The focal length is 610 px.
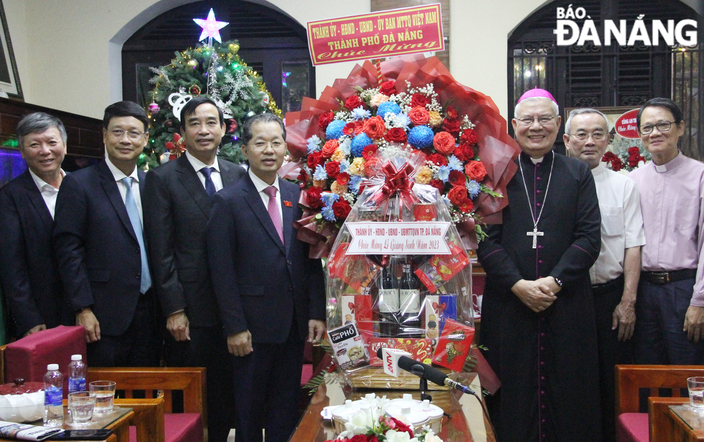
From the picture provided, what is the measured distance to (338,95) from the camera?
2385 millimetres

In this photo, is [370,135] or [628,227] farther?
[628,227]

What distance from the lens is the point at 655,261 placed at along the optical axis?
9.04 feet

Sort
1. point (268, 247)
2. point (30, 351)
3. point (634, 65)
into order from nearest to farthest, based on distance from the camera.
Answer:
1. point (30, 351)
2. point (268, 247)
3. point (634, 65)

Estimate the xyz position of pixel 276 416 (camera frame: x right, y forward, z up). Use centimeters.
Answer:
(-31, 252, -81)

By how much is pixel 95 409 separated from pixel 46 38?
16.5ft

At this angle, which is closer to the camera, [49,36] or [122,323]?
[122,323]

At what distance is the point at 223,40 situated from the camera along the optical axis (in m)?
5.92

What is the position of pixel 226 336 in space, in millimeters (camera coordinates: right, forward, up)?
(-531, 2580, -490)

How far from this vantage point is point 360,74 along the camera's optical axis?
2396 millimetres

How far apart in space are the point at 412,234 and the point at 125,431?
110cm

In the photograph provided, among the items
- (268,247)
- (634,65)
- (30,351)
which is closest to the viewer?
(30,351)

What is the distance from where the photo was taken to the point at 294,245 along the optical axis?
2.51m

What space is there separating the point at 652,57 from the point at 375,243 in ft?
15.7

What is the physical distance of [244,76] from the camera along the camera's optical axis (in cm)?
511

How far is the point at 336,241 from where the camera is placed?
209 cm

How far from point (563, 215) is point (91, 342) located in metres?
2.05

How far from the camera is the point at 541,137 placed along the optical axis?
100 inches

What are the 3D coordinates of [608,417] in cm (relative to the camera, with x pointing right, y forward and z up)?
(115, 273, -88)

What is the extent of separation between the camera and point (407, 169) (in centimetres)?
203

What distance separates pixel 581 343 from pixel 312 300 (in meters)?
1.11

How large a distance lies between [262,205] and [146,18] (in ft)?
14.1

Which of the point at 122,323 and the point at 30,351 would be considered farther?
the point at 122,323
